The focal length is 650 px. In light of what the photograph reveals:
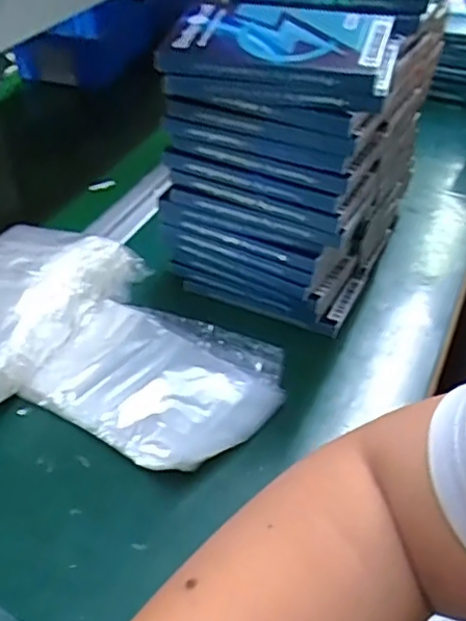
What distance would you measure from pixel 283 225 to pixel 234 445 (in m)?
0.159

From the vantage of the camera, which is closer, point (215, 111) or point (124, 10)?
point (215, 111)

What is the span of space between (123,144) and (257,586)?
27.82 inches

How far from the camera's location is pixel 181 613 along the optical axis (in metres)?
0.210

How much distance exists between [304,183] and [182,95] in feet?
0.316

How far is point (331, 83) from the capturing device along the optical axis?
1.294ft

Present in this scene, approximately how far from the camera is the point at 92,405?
1.450 ft

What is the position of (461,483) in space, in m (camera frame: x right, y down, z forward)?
(0.077, 0.058, 0.215)

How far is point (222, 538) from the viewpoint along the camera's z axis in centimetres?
23.9

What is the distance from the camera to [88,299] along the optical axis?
1.620ft

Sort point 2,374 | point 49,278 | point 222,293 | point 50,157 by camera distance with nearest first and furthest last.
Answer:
point 2,374 → point 49,278 → point 222,293 → point 50,157

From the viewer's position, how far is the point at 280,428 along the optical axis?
1.422 feet

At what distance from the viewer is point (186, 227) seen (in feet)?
1.675

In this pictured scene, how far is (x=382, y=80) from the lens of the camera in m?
0.400

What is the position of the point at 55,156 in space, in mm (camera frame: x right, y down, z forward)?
(-237, -203, 898)

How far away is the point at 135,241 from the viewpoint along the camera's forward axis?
550mm

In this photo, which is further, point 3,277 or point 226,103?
point 3,277

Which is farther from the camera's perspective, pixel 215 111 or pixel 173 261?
pixel 173 261

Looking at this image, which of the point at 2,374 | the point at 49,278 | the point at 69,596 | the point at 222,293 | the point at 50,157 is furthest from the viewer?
the point at 50,157

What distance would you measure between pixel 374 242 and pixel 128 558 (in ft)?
1.122

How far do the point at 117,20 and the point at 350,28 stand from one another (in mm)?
620

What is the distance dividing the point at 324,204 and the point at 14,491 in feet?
0.890

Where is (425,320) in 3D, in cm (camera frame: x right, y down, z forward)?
(15.5, 0.9, 52.6)
